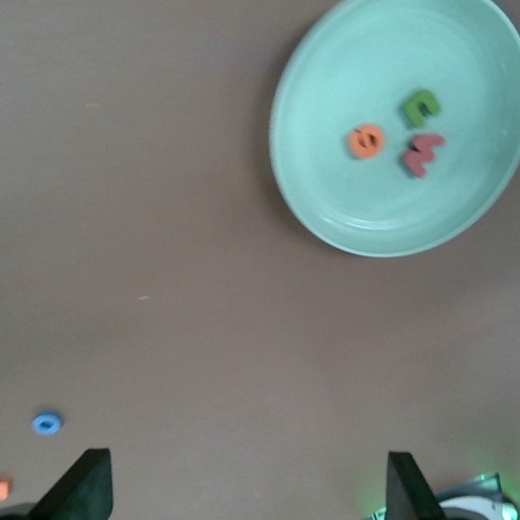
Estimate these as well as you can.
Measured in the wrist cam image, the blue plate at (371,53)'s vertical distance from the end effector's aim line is 210 mm up.
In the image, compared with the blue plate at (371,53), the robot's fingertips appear lower.
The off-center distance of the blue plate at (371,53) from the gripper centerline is 75 mm right.
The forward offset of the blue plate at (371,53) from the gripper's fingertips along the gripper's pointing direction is 196 mm.
